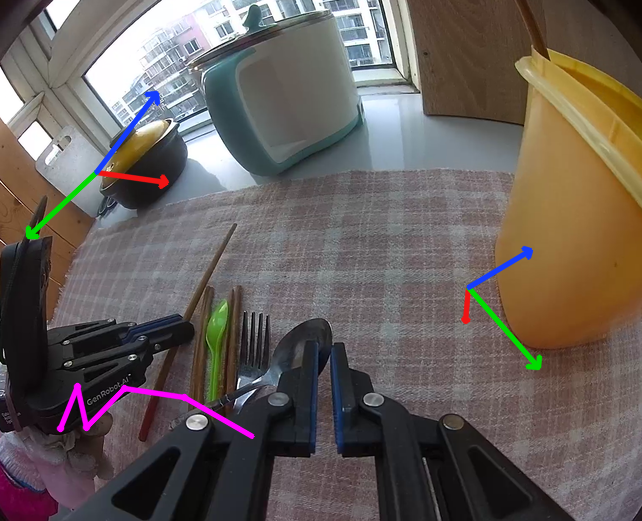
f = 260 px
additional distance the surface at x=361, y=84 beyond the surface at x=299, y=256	14.2 cm
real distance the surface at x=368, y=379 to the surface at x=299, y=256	12.8 cm
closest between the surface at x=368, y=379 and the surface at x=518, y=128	the surface at x=368, y=379
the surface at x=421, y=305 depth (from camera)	15.8 cm
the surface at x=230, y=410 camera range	14.8 cm
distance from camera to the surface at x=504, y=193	18.3 cm
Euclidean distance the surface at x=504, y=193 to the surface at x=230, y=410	27.9 cm
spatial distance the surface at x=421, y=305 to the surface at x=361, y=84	36.5 cm
